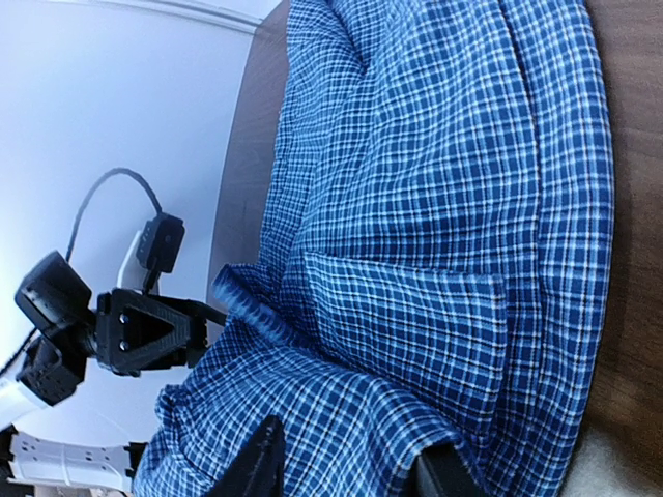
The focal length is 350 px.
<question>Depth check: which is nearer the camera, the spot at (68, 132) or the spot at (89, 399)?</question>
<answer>the spot at (68, 132)</answer>
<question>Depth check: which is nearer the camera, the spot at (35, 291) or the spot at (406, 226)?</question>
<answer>the spot at (406, 226)</answer>
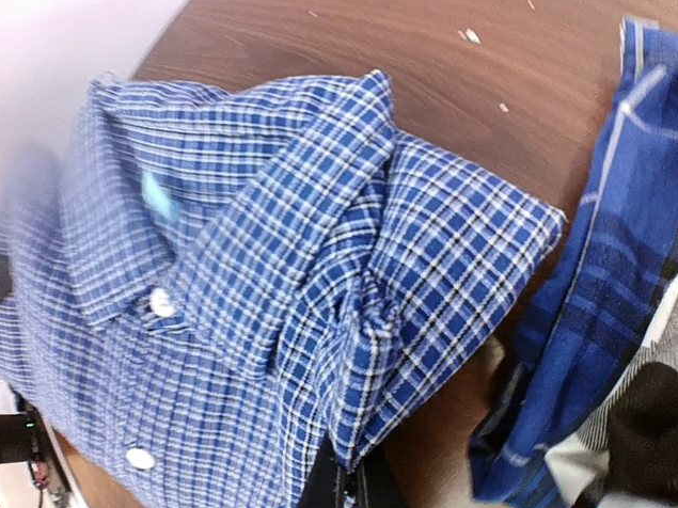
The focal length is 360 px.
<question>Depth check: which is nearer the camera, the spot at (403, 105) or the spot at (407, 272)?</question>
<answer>the spot at (407, 272)</answer>
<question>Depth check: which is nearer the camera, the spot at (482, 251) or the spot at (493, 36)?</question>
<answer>the spot at (482, 251)</answer>
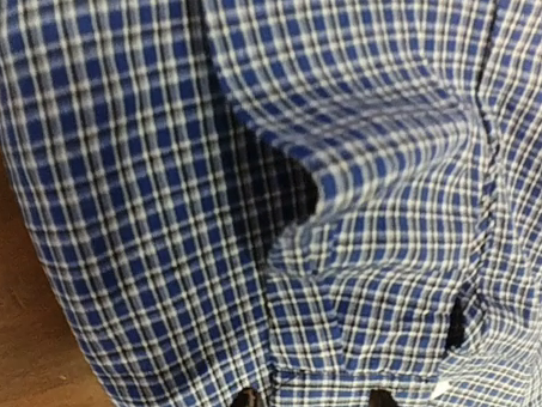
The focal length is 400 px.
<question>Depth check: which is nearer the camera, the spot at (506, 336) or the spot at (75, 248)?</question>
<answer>the spot at (75, 248)</answer>
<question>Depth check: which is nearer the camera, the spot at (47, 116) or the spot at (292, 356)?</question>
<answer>the spot at (47, 116)</answer>
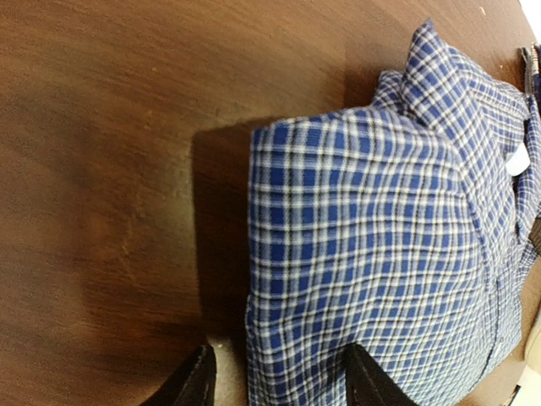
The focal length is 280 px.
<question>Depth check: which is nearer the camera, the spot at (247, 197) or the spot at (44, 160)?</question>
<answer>the spot at (44, 160)</answer>
